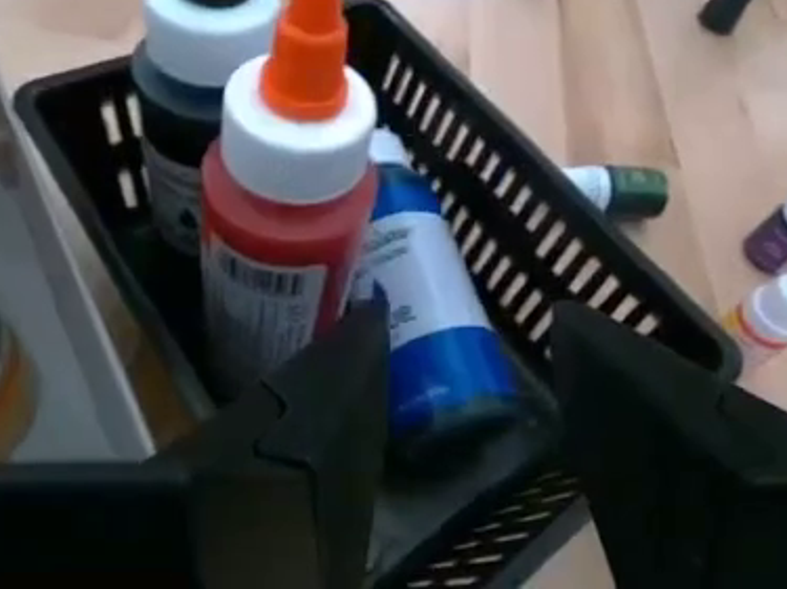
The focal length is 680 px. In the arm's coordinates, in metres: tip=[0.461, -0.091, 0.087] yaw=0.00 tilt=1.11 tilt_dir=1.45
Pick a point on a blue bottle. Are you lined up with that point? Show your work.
Blue bottle: at (452, 380)
Going straight down, the gripper lands at: (376, 521)
Error right in the picture ≈ 0.009 m
Error up in the picture ≈ 0.018 m
Picture right, in the arm's axes = (cos(yaw), sin(yaw)) = (cos(0.00), sin(0.00)) = (1.000, 0.000)
Picture up, in the arm's axes = (-sin(yaw), cos(yaw)) = (0.000, 1.000)
Move = error right * picture right + error up * picture up = 0.009 * (1.000, 0.000) + 0.018 * (0.000, 1.000) = (0.009, 0.018) m
New position = tip + move = (0.461, -0.091) + (0.009, 0.018) = (0.470, -0.073) m
Distance to move = sqrt(0.009^2 + 0.018^2) = 0.02012 m
Lined up (within 0.02 m)? 0.02012 >= 0.02, so no
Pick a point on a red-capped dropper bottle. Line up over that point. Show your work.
Red-capped dropper bottle: at (288, 177)
Going straight down, the gripper lands at: (376, 521)
Error right in the picture ≈ -0.033 m
Error up in the picture ≈ 0.022 m
Picture right, in the arm's axes = (cos(yaw), sin(yaw)) = (cos(0.00), sin(0.00)) = (1.000, 0.000)
Picture up, in the arm's axes = (-sin(yaw), cos(yaw)) = (0.000, 1.000)
Move = error right * picture right + error up * picture up = -0.033 * (1.000, 0.000) + 0.022 * (0.000, 1.000) = (-0.033, 0.022) m
New position = tip + move = (0.461, -0.091) + (-0.033, 0.022) = (0.428, -0.069) m
Distance to move = sqrt((-0.033)^2 + 0.022^2) = 0.040 m
Lined up before moving (within 0.02 m)? 0.040 >= 0.02, so no
